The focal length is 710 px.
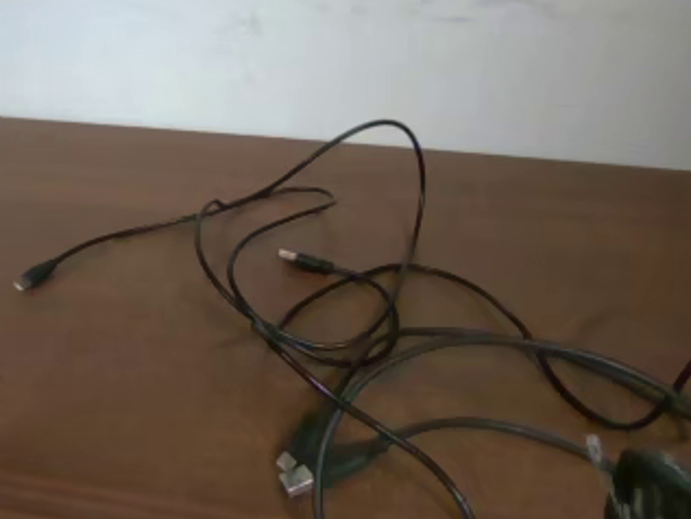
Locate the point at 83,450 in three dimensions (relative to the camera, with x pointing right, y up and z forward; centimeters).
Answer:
(-11.7, -8.5, 31.0)

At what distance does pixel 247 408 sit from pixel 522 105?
0.39 meters

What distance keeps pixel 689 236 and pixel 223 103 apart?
15.05 inches

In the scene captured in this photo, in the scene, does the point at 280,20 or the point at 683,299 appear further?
the point at 280,20

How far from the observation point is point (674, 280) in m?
0.48

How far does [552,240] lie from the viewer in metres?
0.51

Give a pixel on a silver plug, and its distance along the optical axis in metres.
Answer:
(293, 472), 0.311 metres

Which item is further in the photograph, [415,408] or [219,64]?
[219,64]

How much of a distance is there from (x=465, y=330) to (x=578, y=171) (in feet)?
0.89

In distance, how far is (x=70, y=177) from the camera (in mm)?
525

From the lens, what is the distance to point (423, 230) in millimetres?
507

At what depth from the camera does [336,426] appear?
0.34 meters

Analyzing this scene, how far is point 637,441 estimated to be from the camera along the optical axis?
35.3 cm

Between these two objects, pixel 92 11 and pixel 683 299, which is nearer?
pixel 683 299

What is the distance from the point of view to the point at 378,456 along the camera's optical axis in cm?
32.6

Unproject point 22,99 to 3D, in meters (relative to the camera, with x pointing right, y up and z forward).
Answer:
(-0.293, 0.145, 0.609)

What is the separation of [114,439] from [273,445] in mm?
72

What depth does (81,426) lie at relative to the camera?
32.1 cm
